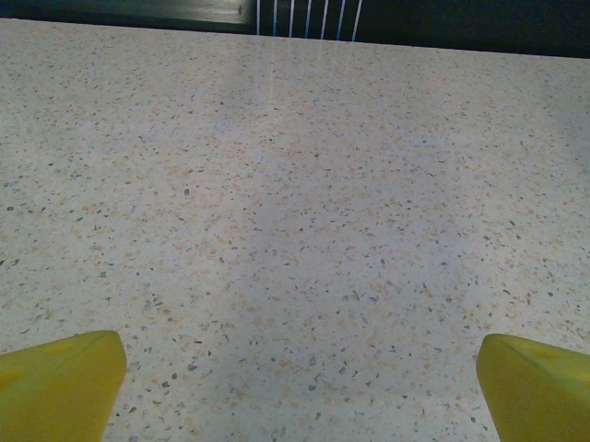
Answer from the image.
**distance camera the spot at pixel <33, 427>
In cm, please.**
Approximately 6.5 centimetres.

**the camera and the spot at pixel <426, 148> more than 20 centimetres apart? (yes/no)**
Yes.

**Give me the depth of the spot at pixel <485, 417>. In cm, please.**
Approximately 15.4 centimetres.

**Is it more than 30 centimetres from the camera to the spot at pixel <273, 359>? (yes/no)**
No.

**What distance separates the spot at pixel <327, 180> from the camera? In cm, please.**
Approximately 24.6 centimetres.

